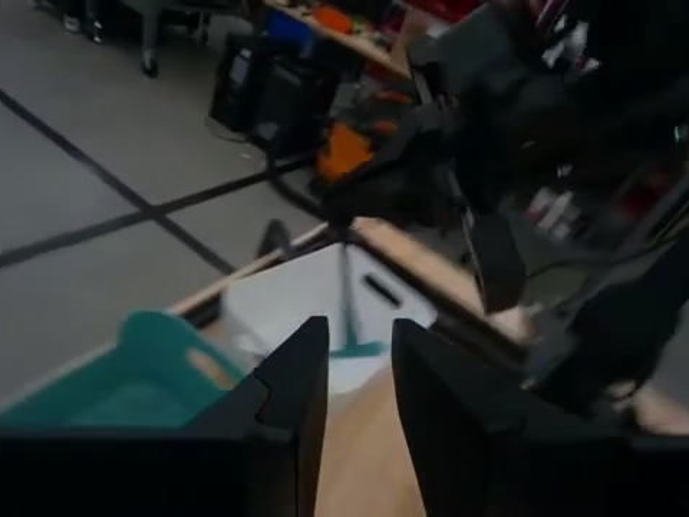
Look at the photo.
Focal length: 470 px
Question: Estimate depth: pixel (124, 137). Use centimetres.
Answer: It's roughly 239.6 cm from the lens.

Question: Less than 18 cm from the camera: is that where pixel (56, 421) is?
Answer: No.

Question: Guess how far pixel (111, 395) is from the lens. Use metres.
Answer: That's 0.360 m.

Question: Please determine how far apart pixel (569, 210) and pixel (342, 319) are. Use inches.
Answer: My estimate is 86.7 in.

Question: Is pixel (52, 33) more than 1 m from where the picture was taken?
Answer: Yes.

